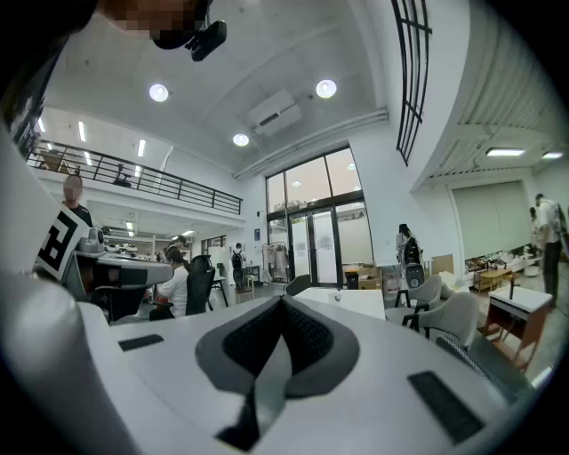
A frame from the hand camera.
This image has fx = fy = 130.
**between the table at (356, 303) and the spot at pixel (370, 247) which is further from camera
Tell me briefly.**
The spot at pixel (370, 247), I'd say.

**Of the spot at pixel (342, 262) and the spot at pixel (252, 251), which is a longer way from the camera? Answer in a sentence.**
That's the spot at pixel (252, 251).

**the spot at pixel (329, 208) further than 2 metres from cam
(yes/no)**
Yes.

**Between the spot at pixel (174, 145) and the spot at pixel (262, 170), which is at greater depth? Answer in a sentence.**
The farther one is the spot at pixel (262, 170).

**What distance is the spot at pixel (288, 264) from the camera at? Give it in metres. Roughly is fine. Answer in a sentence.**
I'd say 4.2 metres.

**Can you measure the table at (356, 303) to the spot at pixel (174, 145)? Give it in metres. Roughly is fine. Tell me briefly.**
Somewhere around 5.7 metres.

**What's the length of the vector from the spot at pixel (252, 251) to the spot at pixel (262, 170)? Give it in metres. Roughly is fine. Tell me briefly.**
Roughly 3.2 metres.

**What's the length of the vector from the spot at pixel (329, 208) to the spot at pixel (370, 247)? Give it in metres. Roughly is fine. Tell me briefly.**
Around 1.6 metres.

